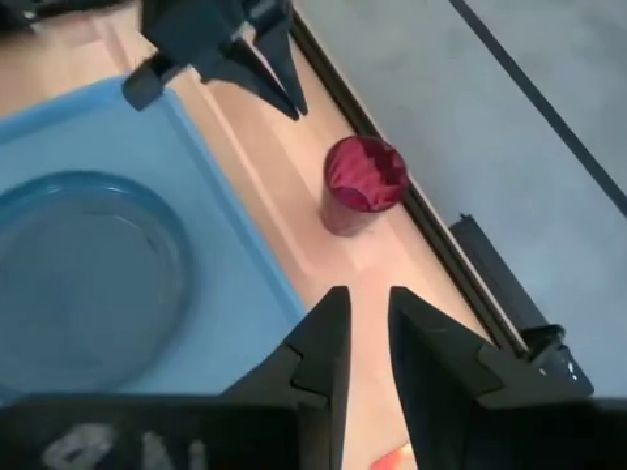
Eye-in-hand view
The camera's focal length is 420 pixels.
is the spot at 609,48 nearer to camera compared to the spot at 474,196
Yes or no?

no

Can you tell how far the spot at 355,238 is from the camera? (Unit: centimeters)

54.7

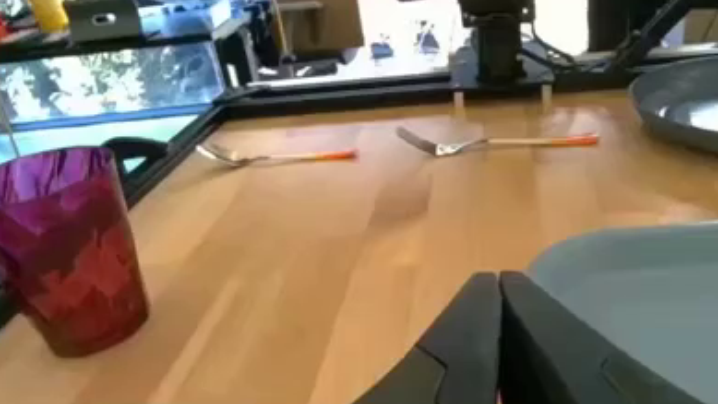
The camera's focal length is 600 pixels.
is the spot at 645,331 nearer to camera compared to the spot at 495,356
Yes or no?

no

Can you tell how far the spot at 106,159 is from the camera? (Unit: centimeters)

40.9

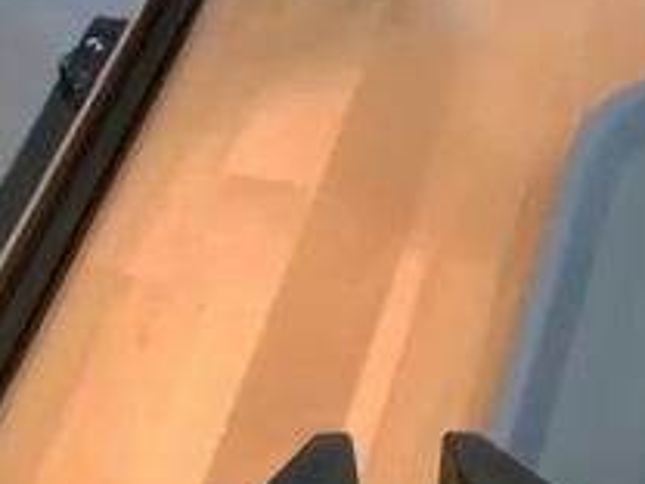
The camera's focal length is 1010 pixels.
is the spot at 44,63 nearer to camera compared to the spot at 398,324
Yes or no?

no

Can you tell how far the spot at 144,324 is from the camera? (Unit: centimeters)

45.5

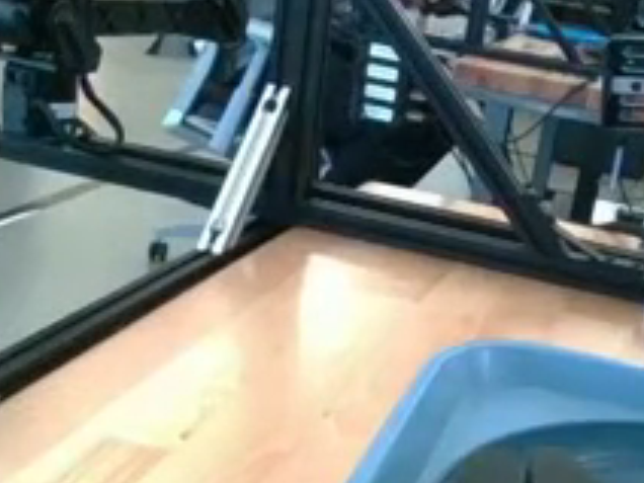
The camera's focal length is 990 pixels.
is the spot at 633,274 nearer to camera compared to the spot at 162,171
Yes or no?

yes

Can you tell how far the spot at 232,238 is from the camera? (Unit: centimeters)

75.5

